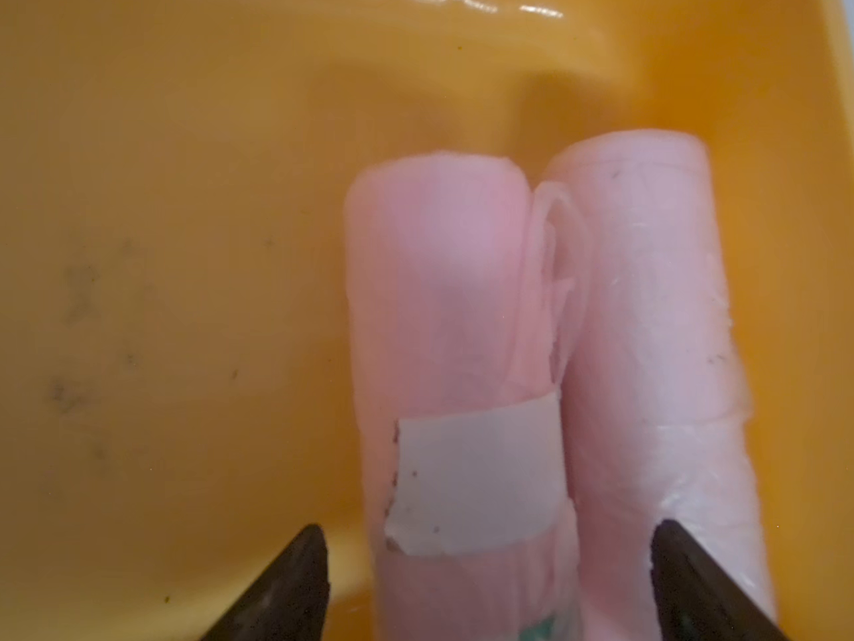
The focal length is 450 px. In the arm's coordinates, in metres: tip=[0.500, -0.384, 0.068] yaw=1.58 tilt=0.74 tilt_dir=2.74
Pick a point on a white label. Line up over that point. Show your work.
White label: at (479, 476)
Where the gripper would land: (486, 551)
Gap right in the image ~ -0.006 m
Gap up in the image ~ 0.017 m
Image right, in the arm's axes = (cos(yaw), sin(yaw)) = (cos(1.58), sin(1.58)) = (-0.009, 1.000)
Image up, in the arm's axes = (-sin(yaw), cos(yaw)) = (-1.000, -0.009)
Move = gap right * image right + gap up * image up = -0.006 * (-0.009, 1.000) + 0.017 * (-1.000, -0.009) = (-0.017, -0.006) m
Goal = tip + move = (0.500, -0.384) + (-0.017, -0.006) = (0.483, -0.390) m
Length of the move = sqrt((-0.017)**2 + (-0.006)**2) = 0.018 m
Lined up already (within 0.02 m)? 0.018 < 0.02, so yes
